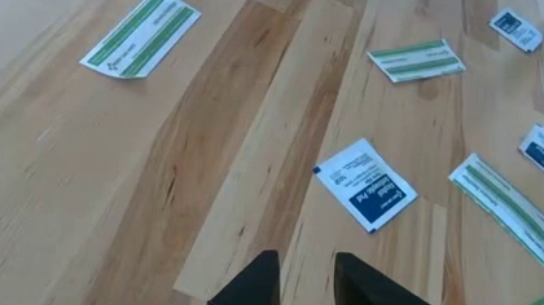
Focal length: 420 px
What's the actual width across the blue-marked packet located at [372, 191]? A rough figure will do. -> 50 millimetres
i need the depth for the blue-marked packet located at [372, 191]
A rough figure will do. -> 250 millimetres
